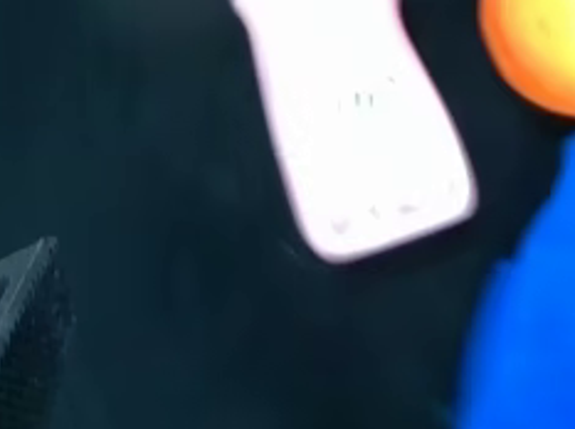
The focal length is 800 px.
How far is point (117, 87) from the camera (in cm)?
25.0
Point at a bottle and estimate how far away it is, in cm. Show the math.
Location: (376, 171)
Opposite edges: (257, 76), (403, 28)
Size in the image = √((403 − 257)² + (76 − 28)²) = 154 px
Physical size ≈ 4.4 cm
Depth = focal length × physical size / size in the image = 800 × 4.4 / 154 = 22.9 cm
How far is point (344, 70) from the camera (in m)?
0.229
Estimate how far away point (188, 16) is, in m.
0.251
